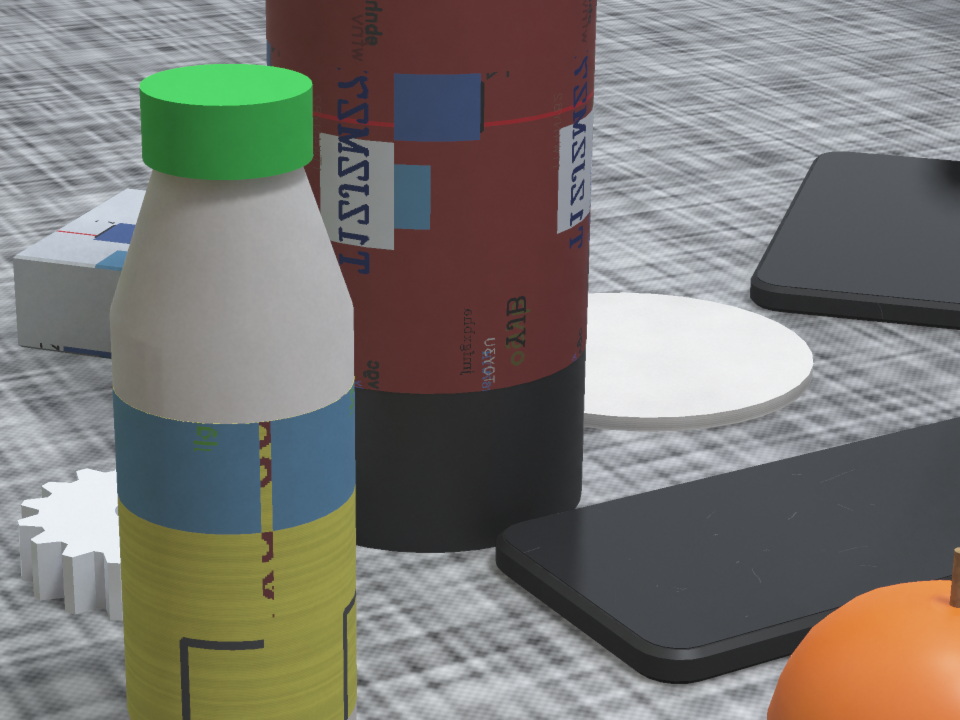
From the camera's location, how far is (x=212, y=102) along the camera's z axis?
0.398m

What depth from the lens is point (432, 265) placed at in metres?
0.524

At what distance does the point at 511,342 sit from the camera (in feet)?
1.760

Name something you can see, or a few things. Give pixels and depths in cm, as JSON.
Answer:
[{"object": "coaster", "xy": [686, 363], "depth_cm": 65.7}]

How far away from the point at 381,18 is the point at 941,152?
0.422 m

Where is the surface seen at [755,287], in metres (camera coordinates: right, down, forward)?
(0.083, -0.022, 0.713)

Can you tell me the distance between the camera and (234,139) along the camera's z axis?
398mm

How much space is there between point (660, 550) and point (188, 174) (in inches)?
6.95

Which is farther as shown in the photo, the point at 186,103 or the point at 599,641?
the point at 599,641

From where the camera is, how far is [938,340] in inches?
27.13

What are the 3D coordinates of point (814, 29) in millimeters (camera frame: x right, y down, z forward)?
(153, -151, 1074)

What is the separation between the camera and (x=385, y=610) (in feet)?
1.711

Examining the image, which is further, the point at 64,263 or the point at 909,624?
the point at 64,263

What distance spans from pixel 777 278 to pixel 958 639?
0.332 m

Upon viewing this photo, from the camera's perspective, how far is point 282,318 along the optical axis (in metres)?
0.407

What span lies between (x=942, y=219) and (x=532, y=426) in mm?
272

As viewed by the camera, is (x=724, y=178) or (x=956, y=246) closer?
(x=956, y=246)

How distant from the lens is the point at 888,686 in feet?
1.271
